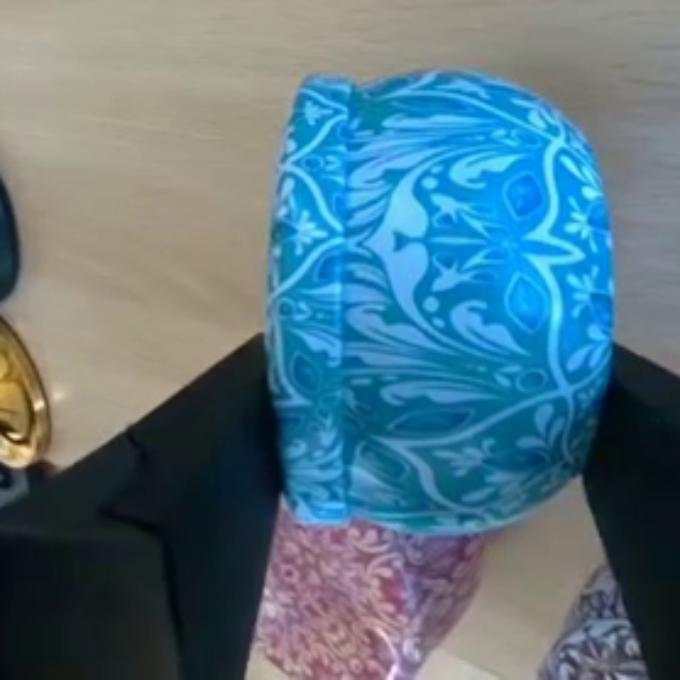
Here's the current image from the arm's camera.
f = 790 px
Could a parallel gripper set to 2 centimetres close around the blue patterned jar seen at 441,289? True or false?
False
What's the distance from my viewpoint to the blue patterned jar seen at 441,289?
Roughly 85 millimetres
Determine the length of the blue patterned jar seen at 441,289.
Roughly 56 millimetres
